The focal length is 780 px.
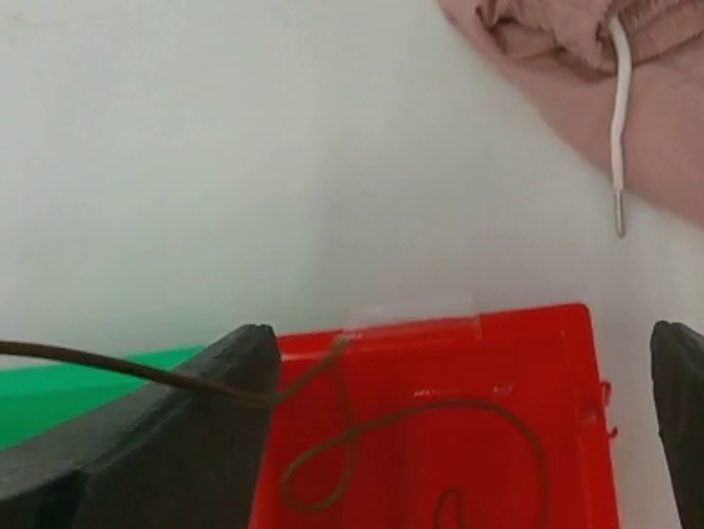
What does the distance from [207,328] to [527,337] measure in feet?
0.573

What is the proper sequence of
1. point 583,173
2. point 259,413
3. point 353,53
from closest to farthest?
1. point 259,413
2. point 583,173
3. point 353,53

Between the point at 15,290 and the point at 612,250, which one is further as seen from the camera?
the point at 15,290

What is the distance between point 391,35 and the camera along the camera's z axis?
0.390 meters

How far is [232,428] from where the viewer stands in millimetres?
126

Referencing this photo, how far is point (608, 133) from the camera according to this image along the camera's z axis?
0.319 m

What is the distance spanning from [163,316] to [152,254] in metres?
0.032

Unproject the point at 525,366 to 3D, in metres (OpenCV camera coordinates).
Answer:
(0.060, 0.035, 0.263)

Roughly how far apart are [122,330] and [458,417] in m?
0.169

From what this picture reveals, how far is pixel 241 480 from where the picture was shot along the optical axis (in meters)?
0.131

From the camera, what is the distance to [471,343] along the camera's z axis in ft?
0.833

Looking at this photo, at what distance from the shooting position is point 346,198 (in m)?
0.371

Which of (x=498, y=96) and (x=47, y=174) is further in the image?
(x=47, y=174)

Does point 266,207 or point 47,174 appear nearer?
point 266,207

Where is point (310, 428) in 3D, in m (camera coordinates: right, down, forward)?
(-0.014, 0.060, 0.296)

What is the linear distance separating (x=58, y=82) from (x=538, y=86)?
0.851 ft

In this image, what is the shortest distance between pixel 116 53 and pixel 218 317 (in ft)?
0.536

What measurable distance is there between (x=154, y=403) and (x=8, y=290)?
0.334 meters

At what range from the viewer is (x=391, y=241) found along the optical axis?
0.358 metres

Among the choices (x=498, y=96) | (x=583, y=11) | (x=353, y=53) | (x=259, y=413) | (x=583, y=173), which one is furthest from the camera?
(x=353, y=53)

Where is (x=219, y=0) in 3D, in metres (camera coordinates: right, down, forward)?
(-0.068, -0.140, 0.427)

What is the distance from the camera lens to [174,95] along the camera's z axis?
1.368 ft

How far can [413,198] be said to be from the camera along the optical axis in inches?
14.22
